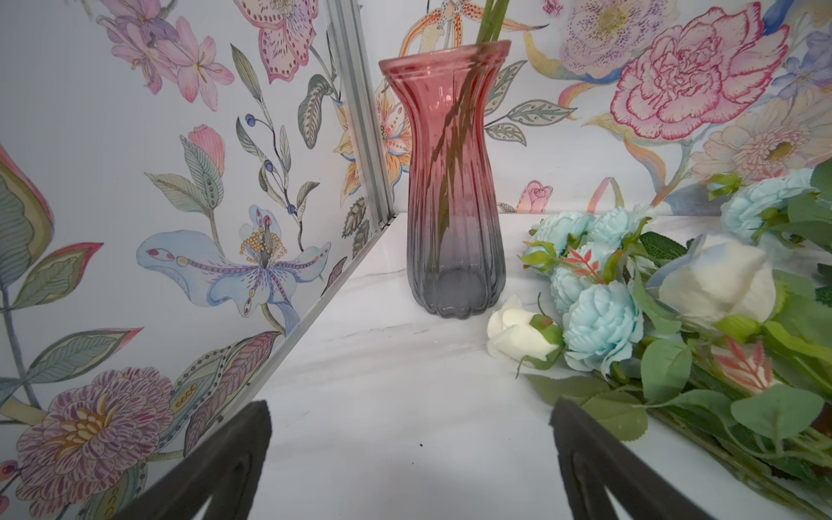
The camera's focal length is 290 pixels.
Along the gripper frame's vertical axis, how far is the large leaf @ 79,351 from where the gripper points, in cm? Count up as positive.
-6.5
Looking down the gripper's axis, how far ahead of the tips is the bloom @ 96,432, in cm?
7.6
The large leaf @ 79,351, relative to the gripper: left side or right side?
left
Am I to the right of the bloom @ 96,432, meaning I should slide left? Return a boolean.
true
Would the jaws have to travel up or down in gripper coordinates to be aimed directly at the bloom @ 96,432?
down
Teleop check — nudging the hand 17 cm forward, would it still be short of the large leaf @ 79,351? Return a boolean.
false
